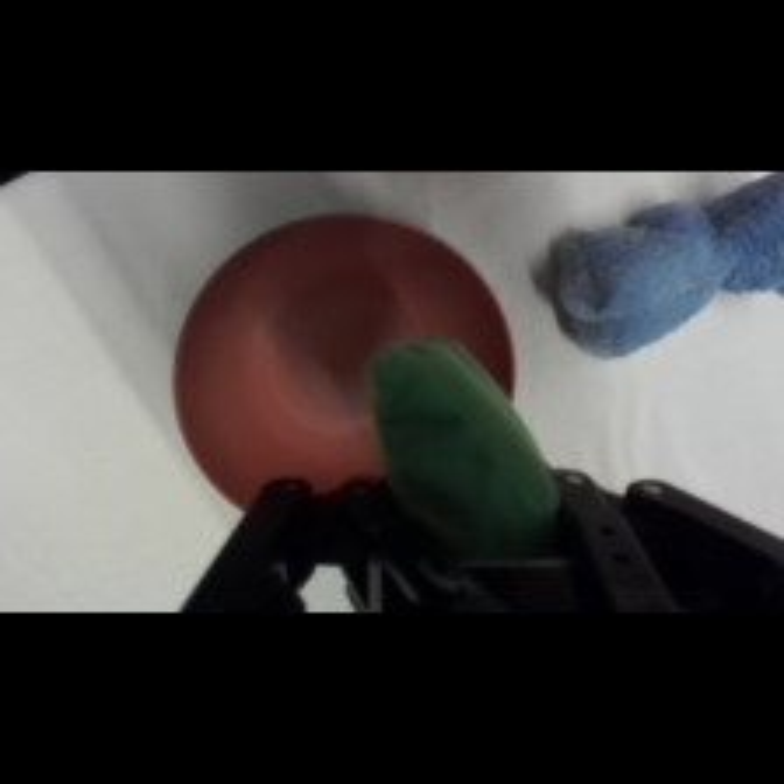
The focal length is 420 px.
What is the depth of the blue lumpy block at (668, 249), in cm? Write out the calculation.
True size ≈ 6.6 cm
Edges: (656, 209), (689, 316)
Size in pixels = √((689 - 656)² + (316 - 209)²) = 112 px
Depth = focal length · true size / size in pixels = 420 · 6.6 / 112 = 24.8 cm
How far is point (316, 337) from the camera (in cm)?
26.6
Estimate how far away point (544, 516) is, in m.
0.11
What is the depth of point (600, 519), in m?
0.10
